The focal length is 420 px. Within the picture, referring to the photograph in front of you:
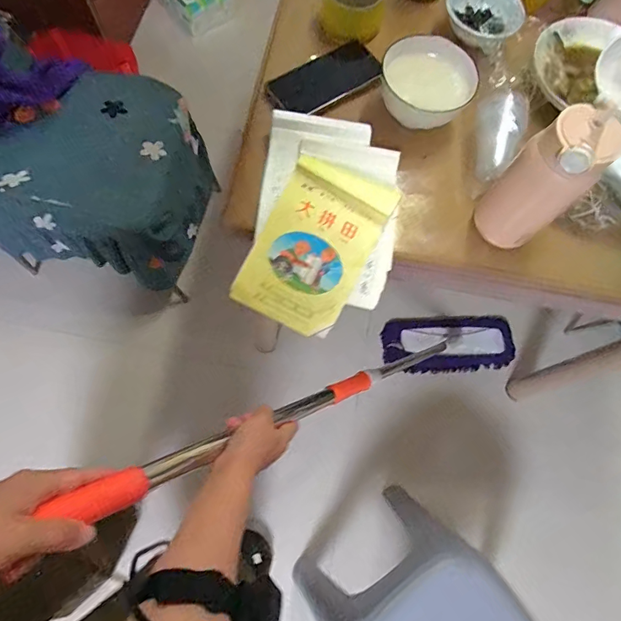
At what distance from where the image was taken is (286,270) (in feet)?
1.70

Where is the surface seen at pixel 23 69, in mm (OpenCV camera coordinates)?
(-567, -476, 837)

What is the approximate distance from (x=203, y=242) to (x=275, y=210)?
2.680ft

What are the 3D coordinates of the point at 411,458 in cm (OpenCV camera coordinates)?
(29.8, 43.4, 125.1)

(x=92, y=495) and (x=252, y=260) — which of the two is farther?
(x=252, y=260)

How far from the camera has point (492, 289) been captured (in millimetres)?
1254

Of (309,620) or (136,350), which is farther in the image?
(136,350)

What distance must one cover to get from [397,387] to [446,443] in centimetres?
23.1

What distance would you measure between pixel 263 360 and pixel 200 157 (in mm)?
600

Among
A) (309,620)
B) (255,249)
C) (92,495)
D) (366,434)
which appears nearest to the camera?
(92,495)

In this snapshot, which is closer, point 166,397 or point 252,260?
point 252,260

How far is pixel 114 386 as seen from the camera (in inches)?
49.03

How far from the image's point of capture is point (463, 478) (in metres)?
1.25

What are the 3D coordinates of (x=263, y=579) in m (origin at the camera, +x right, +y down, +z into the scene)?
(-0.040, 0.229, 0.365)

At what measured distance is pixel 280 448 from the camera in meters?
0.48

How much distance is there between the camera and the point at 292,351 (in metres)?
1.26

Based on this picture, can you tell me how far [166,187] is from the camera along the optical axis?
3.372 feet

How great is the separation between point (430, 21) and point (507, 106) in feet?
0.88

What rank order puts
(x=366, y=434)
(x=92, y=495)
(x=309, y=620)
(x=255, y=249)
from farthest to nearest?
(x=366, y=434)
(x=309, y=620)
(x=255, y=249)
(x=92, y=495)

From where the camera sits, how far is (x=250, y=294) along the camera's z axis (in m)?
0.52

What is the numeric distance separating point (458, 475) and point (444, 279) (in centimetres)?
58.0

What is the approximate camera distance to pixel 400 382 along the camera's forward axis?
4.033ft

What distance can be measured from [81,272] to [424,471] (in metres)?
1.20
